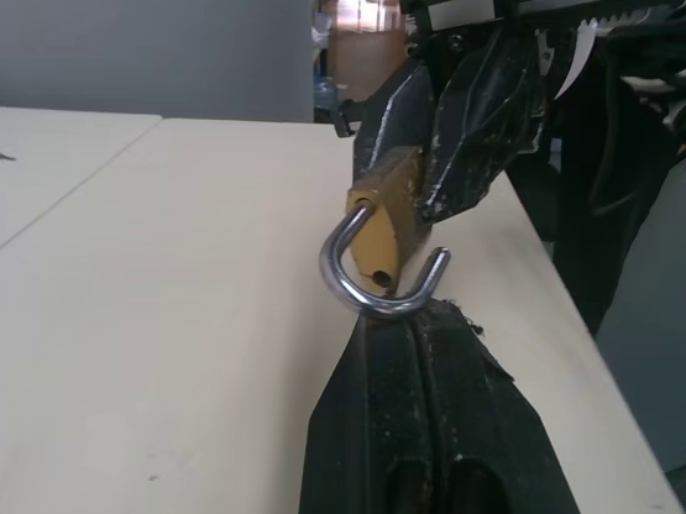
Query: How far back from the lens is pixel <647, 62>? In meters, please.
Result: 0.264 m.
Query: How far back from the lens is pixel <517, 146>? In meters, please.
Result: 0.129 m.
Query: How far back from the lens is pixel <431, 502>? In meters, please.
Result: 0.060 m.
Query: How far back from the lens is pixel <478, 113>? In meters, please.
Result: 0.109 m.
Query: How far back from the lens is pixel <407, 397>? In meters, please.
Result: 0.065 m.
